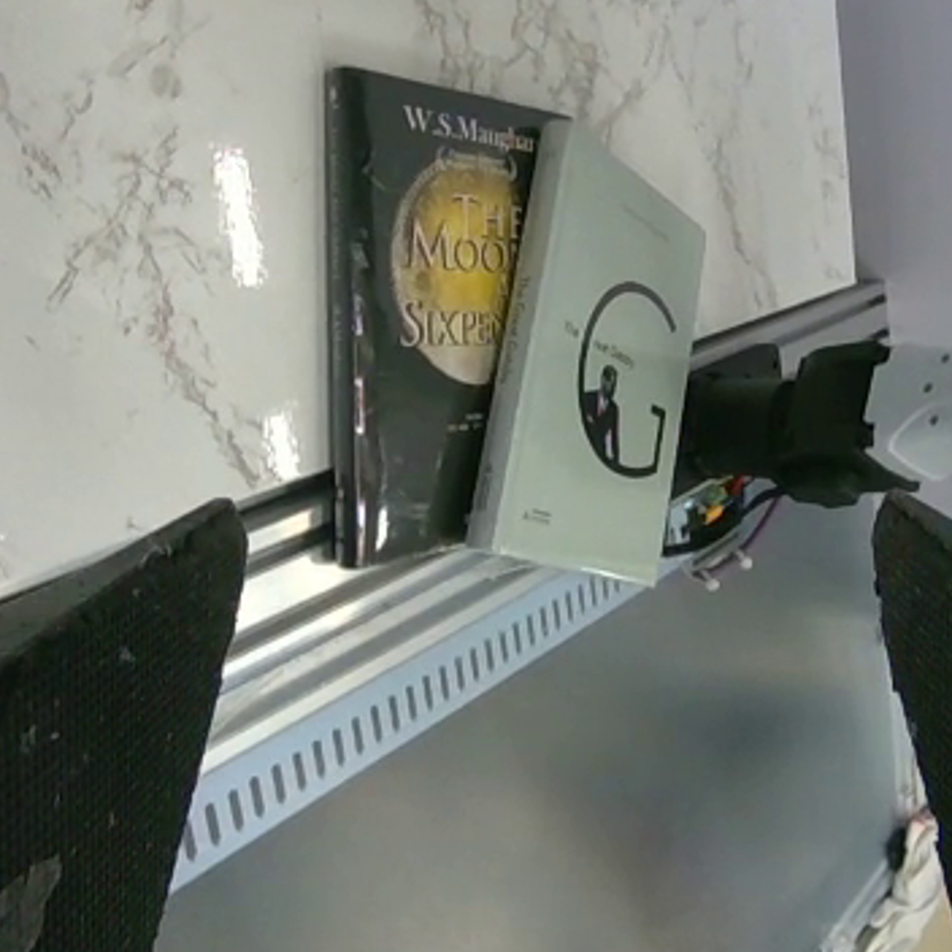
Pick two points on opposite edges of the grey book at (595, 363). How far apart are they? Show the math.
Real size ≈ 21.2 cm
Endpoints: (561, 563), (629, 171)
Size in the image = sqrt((629 - 561)^2 + (563 - 171)^2) = 398 px
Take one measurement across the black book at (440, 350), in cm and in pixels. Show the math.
Real size ≈ 21.2 cm
Endpoints: (440, 90), (440, 547)
Size in the image = 547 - 90 = 457 px
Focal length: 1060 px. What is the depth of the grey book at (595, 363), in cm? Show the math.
Distance = focal length * real size / size in the image = 1060 * 21.2 / 398 = 56.5 cm
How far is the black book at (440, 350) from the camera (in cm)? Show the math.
Distance = focal length * real size / size in the image = 1060 * 21.2 / 457 = 49.2 cm
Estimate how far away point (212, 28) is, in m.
0.420
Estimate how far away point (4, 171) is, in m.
0.361
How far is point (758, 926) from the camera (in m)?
0.767
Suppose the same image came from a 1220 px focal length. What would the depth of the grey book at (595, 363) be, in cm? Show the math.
Distance = focal length * real size / size in the image = 1220 * 21.2 / 398 = 65.0 cm
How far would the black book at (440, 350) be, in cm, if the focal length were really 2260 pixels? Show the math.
Distance = focal length * real size / size in the image = 2260 * 21.2 / 457 = 104.8 cm
